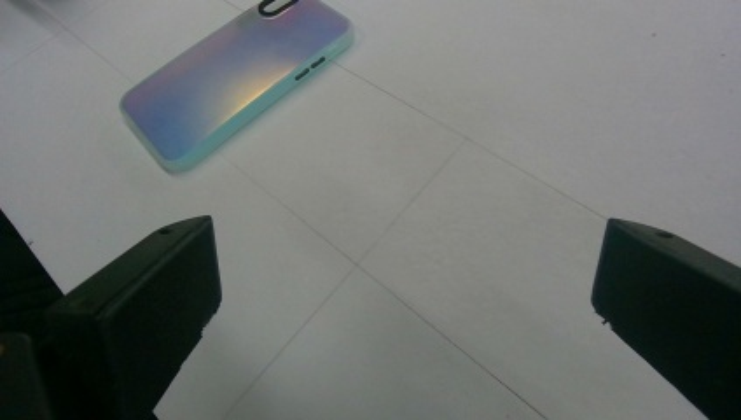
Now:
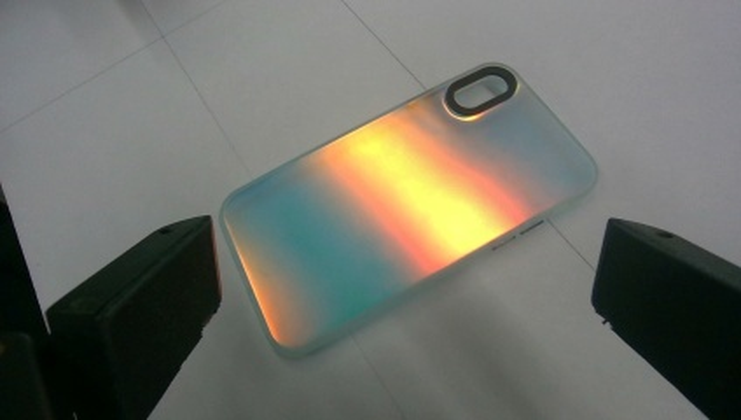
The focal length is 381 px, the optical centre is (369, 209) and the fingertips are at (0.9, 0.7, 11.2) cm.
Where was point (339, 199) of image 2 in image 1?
[196, 77]
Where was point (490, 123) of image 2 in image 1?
[285, 16]
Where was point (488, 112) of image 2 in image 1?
[285, 11]
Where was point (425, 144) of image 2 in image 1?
[247, 36]
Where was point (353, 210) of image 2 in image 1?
[206, 80]
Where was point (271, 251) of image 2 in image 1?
[155, 115]
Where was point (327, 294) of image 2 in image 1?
[195, 126]
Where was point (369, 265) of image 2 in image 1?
[218, 105]
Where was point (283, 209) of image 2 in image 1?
[160, 91]
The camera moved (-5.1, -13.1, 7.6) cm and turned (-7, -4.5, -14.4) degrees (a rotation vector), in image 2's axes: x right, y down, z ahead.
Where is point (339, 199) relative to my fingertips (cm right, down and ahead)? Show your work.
Same point in image 1: (196, 77)
Lens distortion: small
Corrected for the turn = (196, 77) rotated by (7, 4.5, 14.4) degrees = (267, -10)
Parallax in y = -10 - 199 = -209 px
Pixels from centre = -10 - 209 = -219 px
Depth = (focal length * move down - pixels from centre * move ahead) / parallax = (381 * (-13.1) - (-219) * 7.6) / (-209) = (-4991.1 - (-1664.4)) / (-209) = -3326.7 / (-209) = 15.9 cm
Right of the camera = (x - centre x) * depth / focal length = (339 - 369) * 15.9 / 381 = -1.3 cm
Down from the camera = (y - centre y) * depth / focal length = (199 - 209) * 15.9 / 381 = -0.4 cm
Offset = (right, down, depth) - fingertips = (-1.3, -0.4, 15.9) - (0.9, 0.7, 11.2) = (-2.2, -1.1, 4.7) cm
Between the fingers? no
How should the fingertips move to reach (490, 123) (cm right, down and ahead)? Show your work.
Same point in image 1: (285, 16)
Lens distortion: small
Corrected for the turn = (285, 16) rotated by (7, 4.5, 14.4) degrees = (370, -57)
Parallax in y = -57 - 123 = -180 px
Pixels from centre = -57 - 209 = -266 px
Depth = (focal length * move down - pixels from centre * move ahead) / parallax = (381 * (-13.1) - (-266) * 7.6) / (-180) = (-4991.1 - (-2021.6)) / (-180) = -2969.5 / (-180) = 16.5 cm
Right of the camera = (x - centre x) * depth / focal length = (490 - 369) * 16.5 / 381 = 5.2 cm
Down from the camera = (y - centre y) * depth / focal length = (123 - 209) * 16.5 / 381 = -3.7 cm
Offset = (right, down, depth) - fingertips = (5.2, -3.7, 16.5) - (0.9, 0.7, 11.2) = (4.3, -4.4, 5.3) cm
Between the fingers? no
